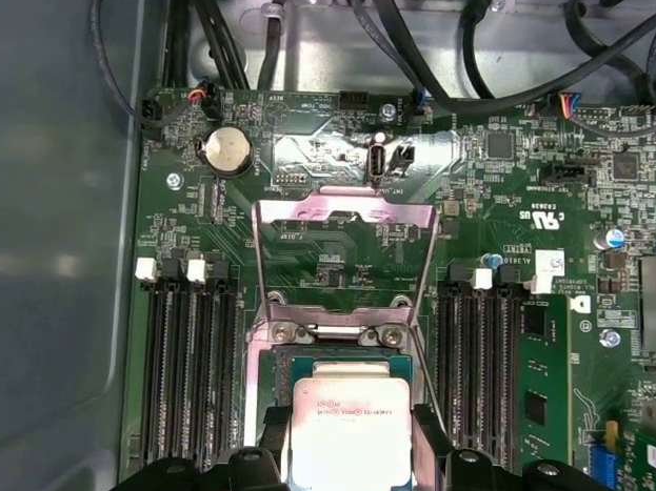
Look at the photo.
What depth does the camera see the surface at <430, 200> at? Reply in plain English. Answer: Roughly 18.8 centimeters from the viewpoint.
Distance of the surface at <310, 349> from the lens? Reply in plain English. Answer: Approximately 16.1 centimeters.
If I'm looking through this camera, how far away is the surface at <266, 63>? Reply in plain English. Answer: I'd estimate 20.8 centimeters.
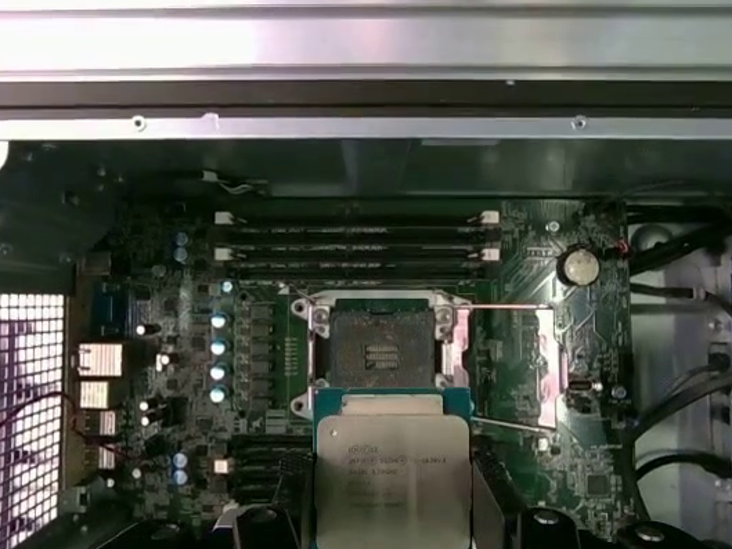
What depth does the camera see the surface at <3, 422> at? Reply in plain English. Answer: Roughly 23.0 centimeters from the viewpoint.
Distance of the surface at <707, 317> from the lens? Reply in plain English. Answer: Approximately 33.0 centimeters.
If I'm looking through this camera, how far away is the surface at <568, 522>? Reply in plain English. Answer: I'd estimate 10.8 centimeters.
